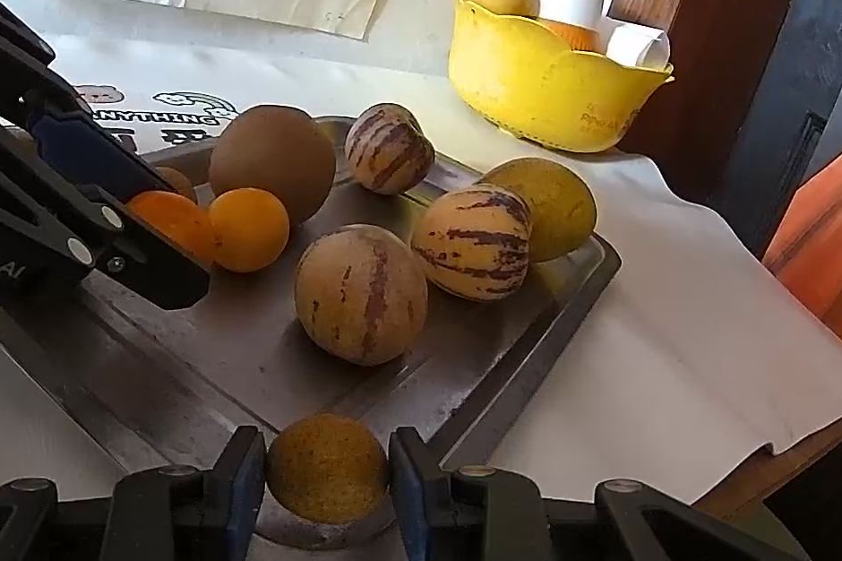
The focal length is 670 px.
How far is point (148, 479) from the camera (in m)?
0.092
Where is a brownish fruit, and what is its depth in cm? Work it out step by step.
Pixel: (357, 281)
Opposite edges: (360, 225), (360, 364)
Size in pixels = 364 - 225 = 139 px
Actual size ~ 4.8 cm
Depth = focal length * actual size / size in pixels = 670 * 4.8 / 139 = 23.1 cm
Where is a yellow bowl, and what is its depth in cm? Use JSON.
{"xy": [556, 95], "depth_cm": 47.9}
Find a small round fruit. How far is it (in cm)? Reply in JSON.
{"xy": [328, 471], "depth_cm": 13.3}
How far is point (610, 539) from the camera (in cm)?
7.9
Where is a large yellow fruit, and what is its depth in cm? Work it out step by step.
Pixel: (472, 237)
Opposite edges: (470, 186), (470, 298)
Size in pixels = 298 - 186 = 112 px
Actual size ~ 4.7 cm
Depth = focal length * actual size / size in pixels = 670 * 4.7 / 112 = 28.1 cm
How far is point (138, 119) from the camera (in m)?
0.374
